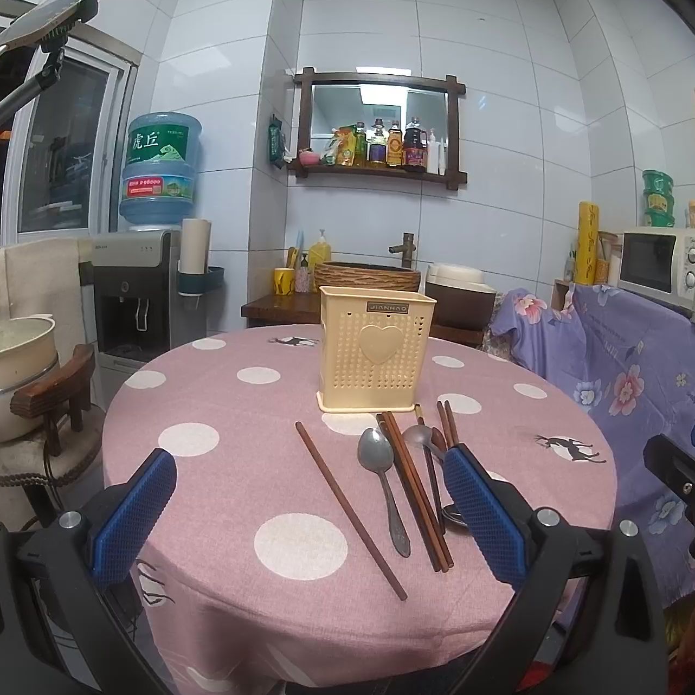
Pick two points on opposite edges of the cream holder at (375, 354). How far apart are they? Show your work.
Real size ≈ 13.4 cm
Edges: (321, 349), (425, 351)
Apparent size = √((425 - 321)² + (351 - 349)²) = 104 px
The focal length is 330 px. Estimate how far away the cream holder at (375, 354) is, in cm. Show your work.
Distance from the camera = focal length × real size / apparent size = 330 × 13.4 / 104 = 42.5 cm
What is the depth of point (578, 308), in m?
0.987
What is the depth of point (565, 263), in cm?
117.1
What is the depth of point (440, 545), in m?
0.213
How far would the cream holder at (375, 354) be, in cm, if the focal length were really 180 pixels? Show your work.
Distance from the camera = focal length × real size / apparent size = 180 × 13.4 / 104 = 23.2 cm
